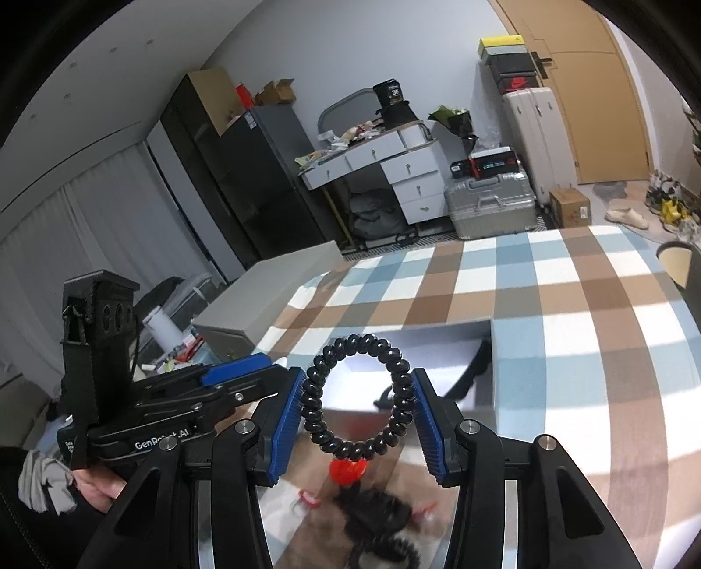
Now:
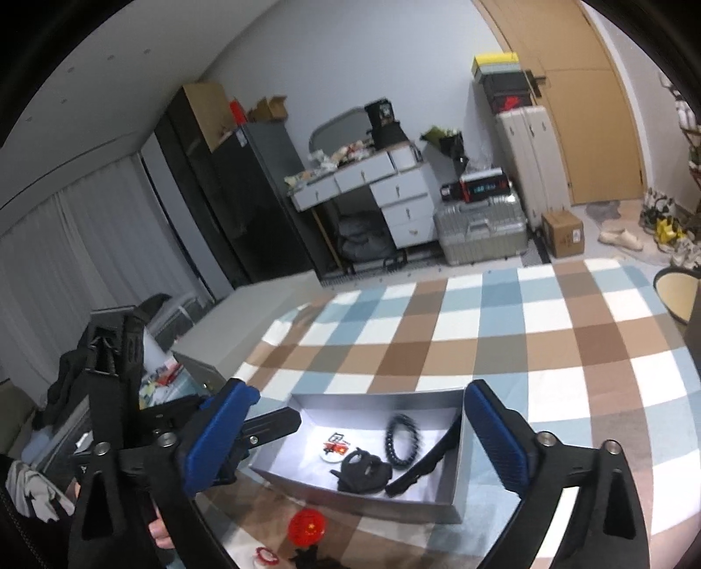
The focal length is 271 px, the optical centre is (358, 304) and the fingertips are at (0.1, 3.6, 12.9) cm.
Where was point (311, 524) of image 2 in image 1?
[353, 462]
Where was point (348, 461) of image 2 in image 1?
[386, 396]
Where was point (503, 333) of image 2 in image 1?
[518, 285]
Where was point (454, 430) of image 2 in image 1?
[482, 360]
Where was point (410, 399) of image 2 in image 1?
[441, 335]
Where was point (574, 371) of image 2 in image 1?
[583, 315]
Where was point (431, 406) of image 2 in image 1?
[460, 339]
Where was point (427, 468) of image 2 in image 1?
[460, 394]
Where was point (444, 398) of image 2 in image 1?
[472, 330]
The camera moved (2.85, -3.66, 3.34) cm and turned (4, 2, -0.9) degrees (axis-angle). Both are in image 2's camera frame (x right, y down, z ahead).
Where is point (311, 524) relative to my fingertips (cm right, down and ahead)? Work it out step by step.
In image 1: (353, 462)
Lens distortion: too large to triangulate
Depth ≈ 18.4 cm
Right of the camera ≈ -4.3 cm
Down from the camera ≈ 20.3 cm
From the fingertips = (right, down, depth) − fingertips = (-4.3, 20.3, 18.4) − (0.1, 3.6, 12.9) = (-4.4, 16.7, 5.5) cm
Between the fingers? no
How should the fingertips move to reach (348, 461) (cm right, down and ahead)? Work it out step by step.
In image 1: (386, 396)
Lens distortion: too large to triangulate
Depth ≈ 21.8 cm
Right of the camera ≈ -0.9 cm
Down from the camera ≈ 14.4 cm
From the fingertips = (right, down, depth) − fingertips = (-0.9, 14.4, 21.8) − (0.1, 3.6, 12.9) = (-1.0, 10.8, 8.9) cm
Between the fingers? no
